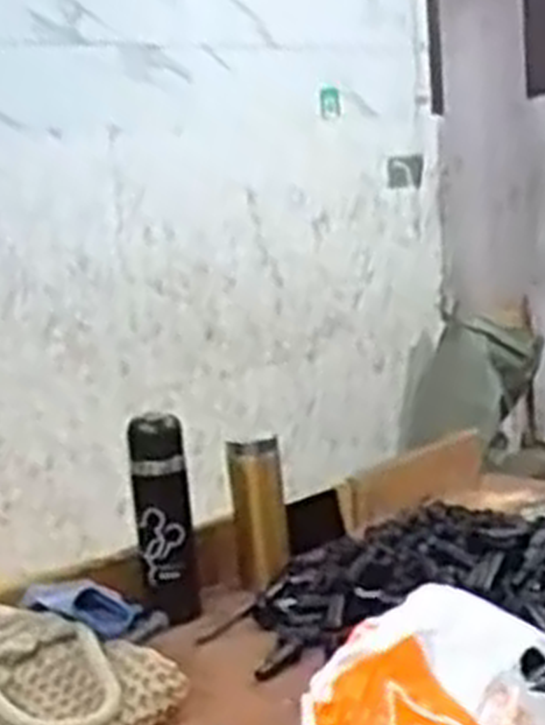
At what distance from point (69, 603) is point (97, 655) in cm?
8.1

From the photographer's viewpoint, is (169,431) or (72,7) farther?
(72,7)

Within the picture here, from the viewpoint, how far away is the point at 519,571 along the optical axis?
1194 mm

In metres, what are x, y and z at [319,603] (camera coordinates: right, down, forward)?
(0.049, 0.254, 1.264)

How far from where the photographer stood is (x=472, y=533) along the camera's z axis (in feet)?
4.254

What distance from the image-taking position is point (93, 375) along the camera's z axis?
2.962m

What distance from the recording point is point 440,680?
2.687 ft

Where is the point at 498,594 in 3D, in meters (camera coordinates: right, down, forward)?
(0.223, 0.229, 1.176)

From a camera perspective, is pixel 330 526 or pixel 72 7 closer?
pixel 330 526

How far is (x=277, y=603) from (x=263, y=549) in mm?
119

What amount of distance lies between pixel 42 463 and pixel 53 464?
31 mm

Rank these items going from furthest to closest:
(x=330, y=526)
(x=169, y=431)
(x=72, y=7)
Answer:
(x=72, y=7)
(x=330, y=526)
(x=169, y=431)

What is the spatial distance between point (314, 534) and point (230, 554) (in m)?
0.168

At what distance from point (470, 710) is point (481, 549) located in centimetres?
46.3

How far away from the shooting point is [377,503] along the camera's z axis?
160.3cm

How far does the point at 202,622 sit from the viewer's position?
130.0cm

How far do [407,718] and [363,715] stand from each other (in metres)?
0.037

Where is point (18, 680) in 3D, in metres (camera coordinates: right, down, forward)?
(-0.230, 0.287, 1.090)

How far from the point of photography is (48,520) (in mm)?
2894

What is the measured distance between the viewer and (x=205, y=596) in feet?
4.523

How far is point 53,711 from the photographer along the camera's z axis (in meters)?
1.071

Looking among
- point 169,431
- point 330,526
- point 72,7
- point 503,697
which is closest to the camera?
point 503,697
